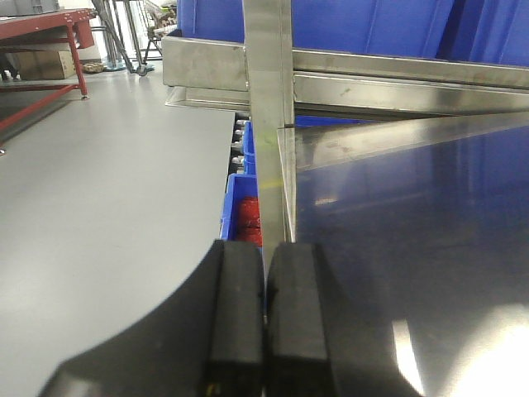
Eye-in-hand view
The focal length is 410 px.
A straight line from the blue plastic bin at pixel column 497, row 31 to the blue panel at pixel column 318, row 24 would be 28 centimetres long.
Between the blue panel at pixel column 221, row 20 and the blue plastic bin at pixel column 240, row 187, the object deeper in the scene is the blue plastic bin.
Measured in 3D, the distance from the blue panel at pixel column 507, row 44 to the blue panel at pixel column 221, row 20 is 46 centimetres.
